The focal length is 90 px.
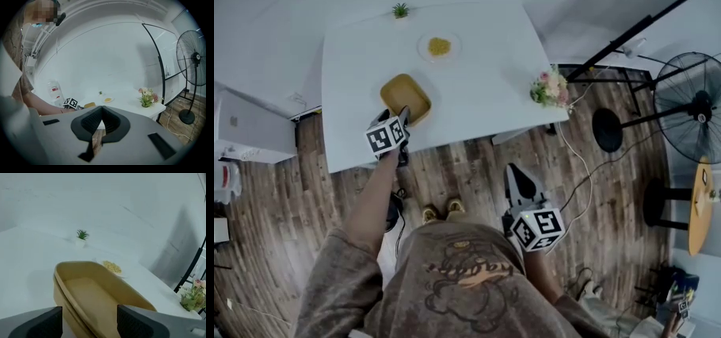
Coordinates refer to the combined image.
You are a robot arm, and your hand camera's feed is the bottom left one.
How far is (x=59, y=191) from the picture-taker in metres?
0.395

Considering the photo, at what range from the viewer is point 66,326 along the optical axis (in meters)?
0.114

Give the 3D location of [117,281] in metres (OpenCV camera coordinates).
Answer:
(0.030, 0.053, 0.185)

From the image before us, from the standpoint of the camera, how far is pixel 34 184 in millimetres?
329

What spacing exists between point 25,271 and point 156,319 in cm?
23.6

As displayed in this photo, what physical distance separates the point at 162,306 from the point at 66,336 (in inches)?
12.87

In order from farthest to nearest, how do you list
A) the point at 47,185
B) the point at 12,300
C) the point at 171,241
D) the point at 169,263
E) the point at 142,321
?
the point at 169,263
the point at 171,241
the point at 47,185
the point at 12,300
the point at 142,321

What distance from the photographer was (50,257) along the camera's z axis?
259 mm

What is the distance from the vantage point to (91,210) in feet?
1.654

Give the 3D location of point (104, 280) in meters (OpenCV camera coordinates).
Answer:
(0.004, 0.055, 0.195)

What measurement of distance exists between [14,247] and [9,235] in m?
0.111

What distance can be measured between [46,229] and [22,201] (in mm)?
207

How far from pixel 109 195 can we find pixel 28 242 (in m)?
0.500

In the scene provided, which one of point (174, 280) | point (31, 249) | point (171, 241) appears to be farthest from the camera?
point (174, 280)

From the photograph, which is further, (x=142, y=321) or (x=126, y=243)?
(x=126, y=243)

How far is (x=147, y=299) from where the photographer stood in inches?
11.03

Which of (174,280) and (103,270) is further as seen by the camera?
(174,280)

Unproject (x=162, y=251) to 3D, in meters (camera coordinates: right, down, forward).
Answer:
(0.622, -0.045, 0.896)

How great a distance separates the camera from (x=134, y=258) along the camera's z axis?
2.587ft

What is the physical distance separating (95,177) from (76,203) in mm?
189

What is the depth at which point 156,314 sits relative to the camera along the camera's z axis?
2.96 inches

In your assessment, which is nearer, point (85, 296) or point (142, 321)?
point (142, 321)

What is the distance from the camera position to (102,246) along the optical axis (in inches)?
24.67
